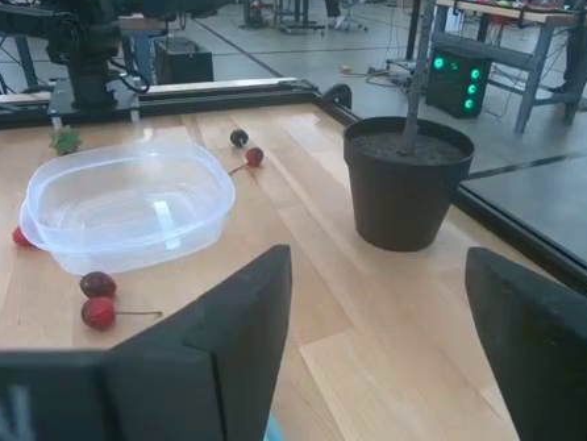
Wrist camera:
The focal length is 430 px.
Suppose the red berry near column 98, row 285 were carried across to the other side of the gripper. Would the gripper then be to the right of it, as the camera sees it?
no

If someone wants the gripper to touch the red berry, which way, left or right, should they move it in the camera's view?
left

